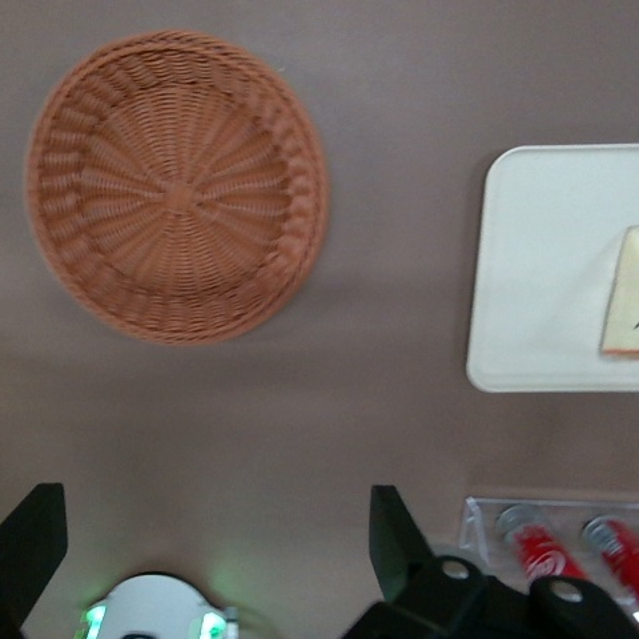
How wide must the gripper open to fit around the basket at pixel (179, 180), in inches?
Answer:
11.4 in
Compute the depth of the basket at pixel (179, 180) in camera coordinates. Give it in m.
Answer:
0.531 m
